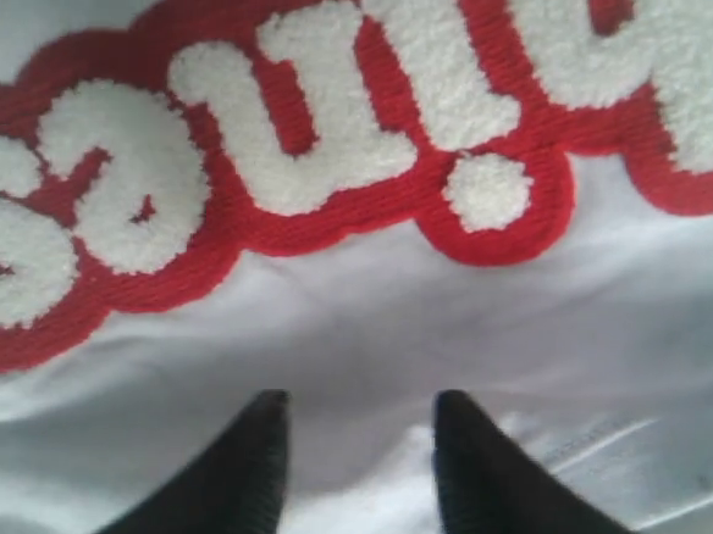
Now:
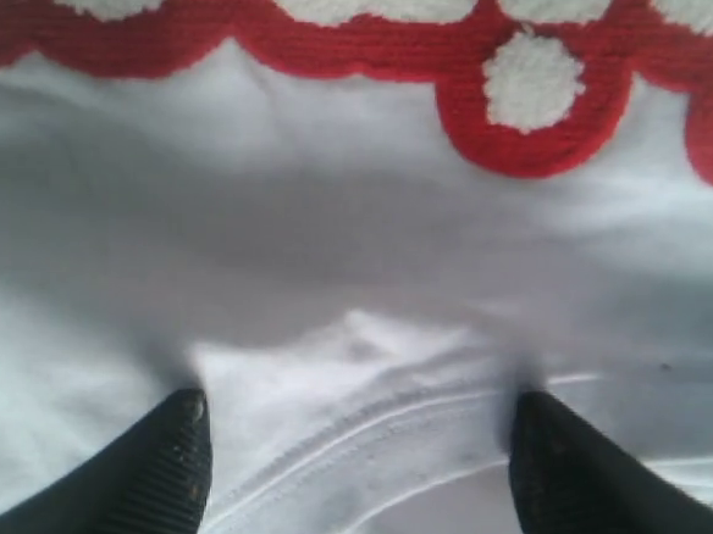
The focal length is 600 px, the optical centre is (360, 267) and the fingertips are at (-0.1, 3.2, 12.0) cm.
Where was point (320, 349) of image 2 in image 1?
[398, 469]
